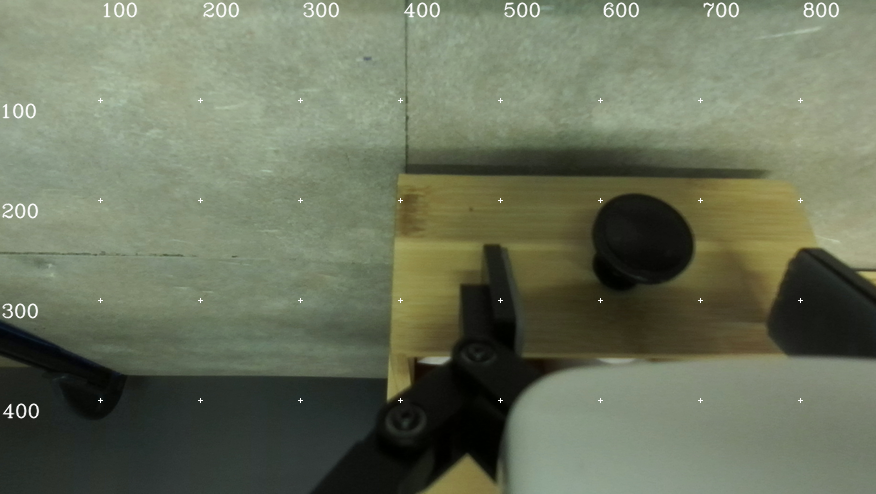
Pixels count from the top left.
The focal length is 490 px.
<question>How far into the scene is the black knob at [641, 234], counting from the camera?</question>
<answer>approximately 6.4 in</answer>
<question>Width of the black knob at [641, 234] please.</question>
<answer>approximately 1.3 in</answer>
